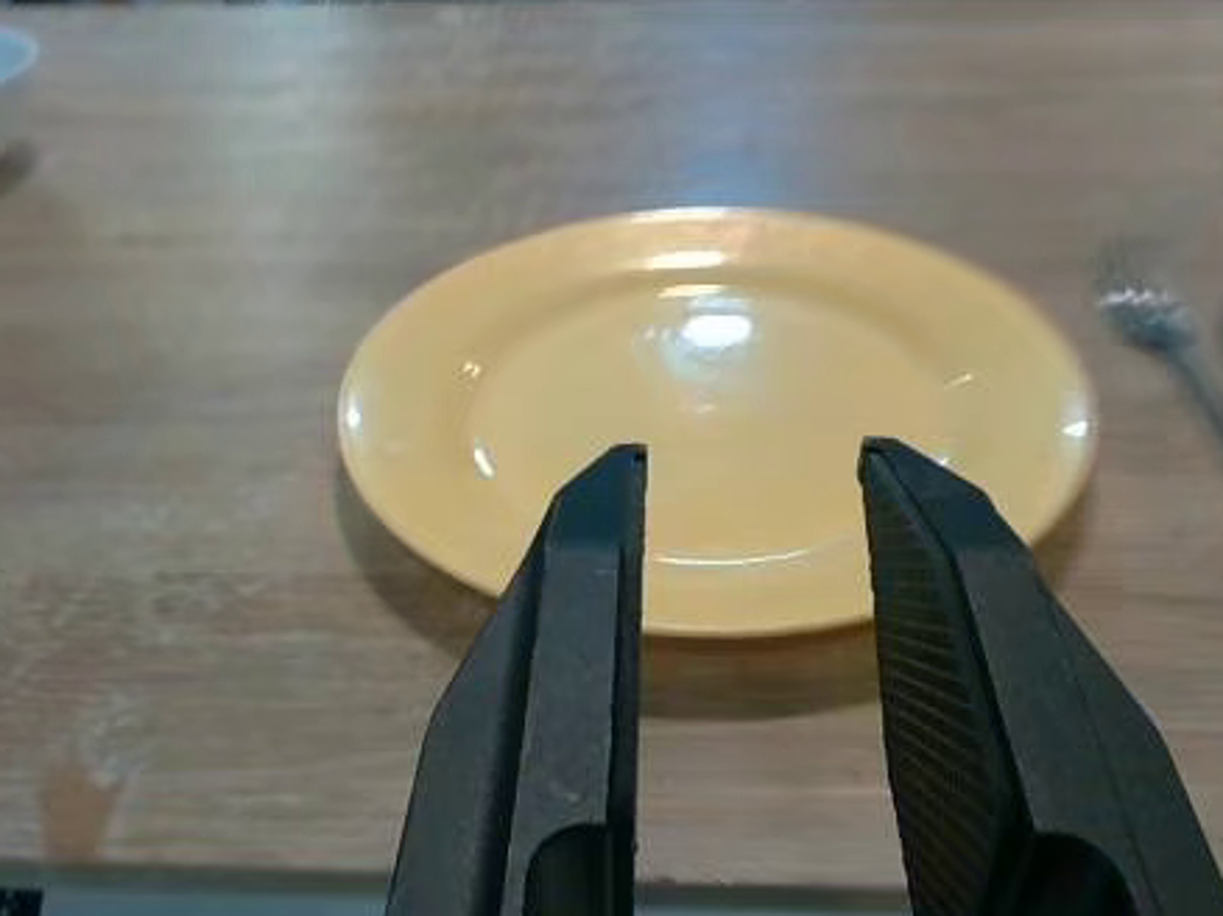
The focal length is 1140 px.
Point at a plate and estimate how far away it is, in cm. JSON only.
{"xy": [746, 344], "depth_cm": 34.9}
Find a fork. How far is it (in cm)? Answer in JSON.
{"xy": [1137, 303], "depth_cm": 37.8}
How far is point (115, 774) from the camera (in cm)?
23.0
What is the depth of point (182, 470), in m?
0.319
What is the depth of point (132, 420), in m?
0.343
